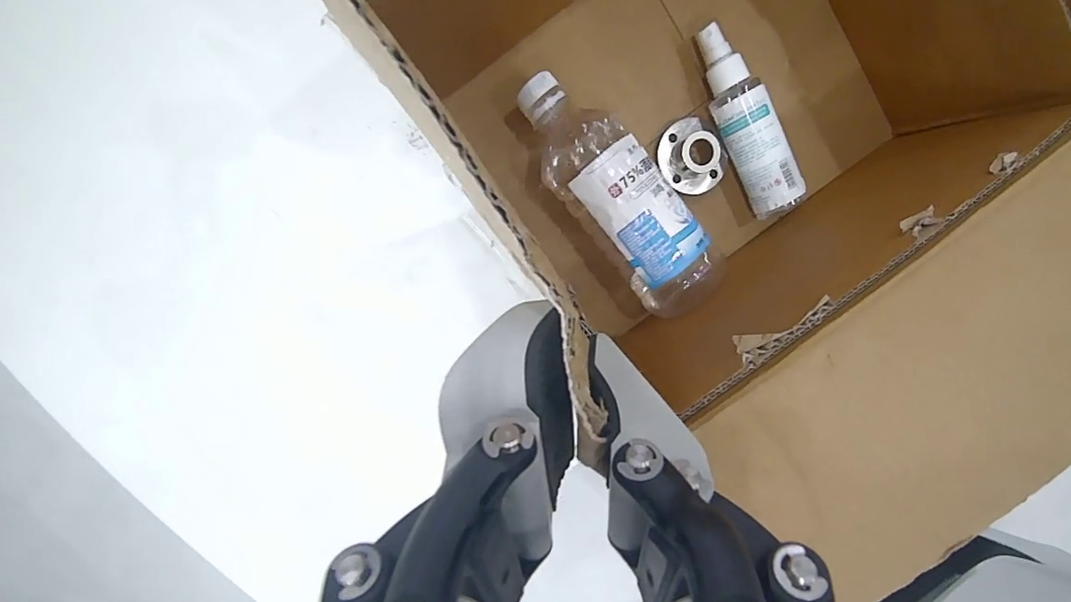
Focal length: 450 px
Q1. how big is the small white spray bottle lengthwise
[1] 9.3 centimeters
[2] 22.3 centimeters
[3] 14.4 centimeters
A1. 3

